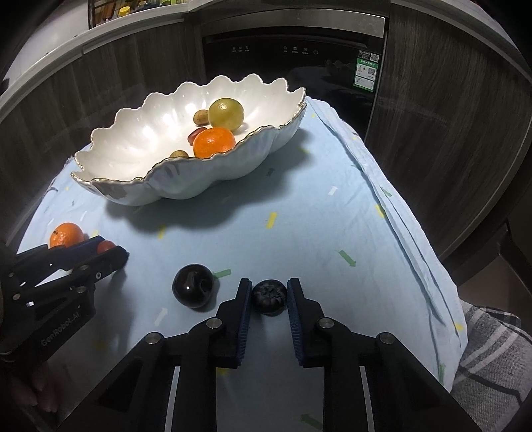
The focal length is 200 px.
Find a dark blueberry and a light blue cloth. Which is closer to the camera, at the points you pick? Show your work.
Dark blueberry: at (268, 296), depth ~ 11.4 cm
Light blue cloth: at (315, 233), depth ~ 15.3 cm
Comparison: 11.4 < 15.3
Answer: dark blueberry
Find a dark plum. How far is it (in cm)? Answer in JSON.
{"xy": [193, 290], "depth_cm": 11.0}
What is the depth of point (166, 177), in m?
0.12
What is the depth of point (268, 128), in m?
0.12
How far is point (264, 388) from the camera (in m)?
0.09
